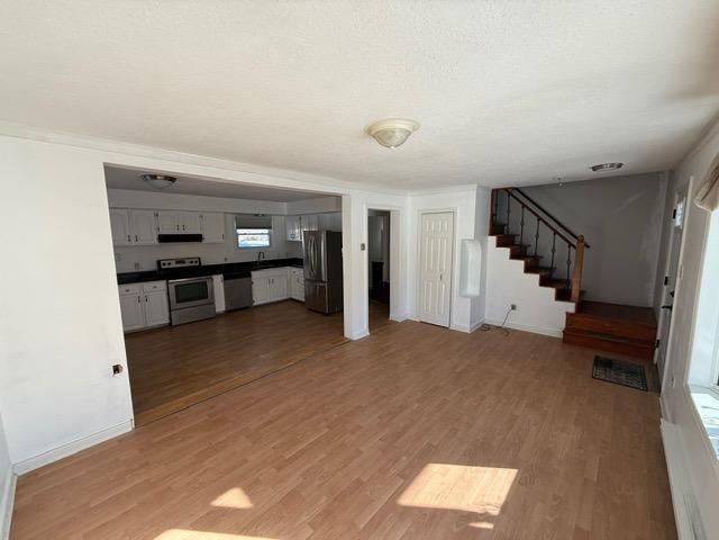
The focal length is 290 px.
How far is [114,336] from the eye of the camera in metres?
2.42

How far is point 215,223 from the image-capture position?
6234 millimetres

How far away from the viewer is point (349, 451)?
2.27 metres

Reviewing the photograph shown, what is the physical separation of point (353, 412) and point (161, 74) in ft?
9.09

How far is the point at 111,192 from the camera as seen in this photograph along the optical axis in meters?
4.99

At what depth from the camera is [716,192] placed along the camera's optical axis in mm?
1537

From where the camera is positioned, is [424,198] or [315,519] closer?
[315,519]

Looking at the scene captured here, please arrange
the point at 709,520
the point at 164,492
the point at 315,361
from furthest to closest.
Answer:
the point at 315,361 > the point at 164,492 > the point at 709,520

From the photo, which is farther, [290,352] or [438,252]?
[438,252]

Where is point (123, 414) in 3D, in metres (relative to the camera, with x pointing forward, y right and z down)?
(2.49, -2.01, 1.23)

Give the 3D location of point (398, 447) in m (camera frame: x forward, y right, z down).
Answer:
(2.32, 0.31, 1.41)

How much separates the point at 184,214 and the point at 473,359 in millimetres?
5768

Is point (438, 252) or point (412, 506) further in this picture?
point (438, 252)

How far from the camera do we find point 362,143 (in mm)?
2289

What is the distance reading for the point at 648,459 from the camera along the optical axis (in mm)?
2152

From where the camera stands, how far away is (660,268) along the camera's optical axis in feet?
13.7

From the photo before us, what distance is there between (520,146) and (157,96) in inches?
100

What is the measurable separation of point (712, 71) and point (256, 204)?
6.96 metres

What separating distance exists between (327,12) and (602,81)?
133cm

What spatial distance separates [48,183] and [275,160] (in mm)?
1660

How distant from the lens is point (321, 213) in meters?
6.60

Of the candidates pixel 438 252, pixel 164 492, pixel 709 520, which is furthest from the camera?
pixel 438 252

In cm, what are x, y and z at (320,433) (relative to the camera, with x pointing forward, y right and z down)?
(247, -33, 138)
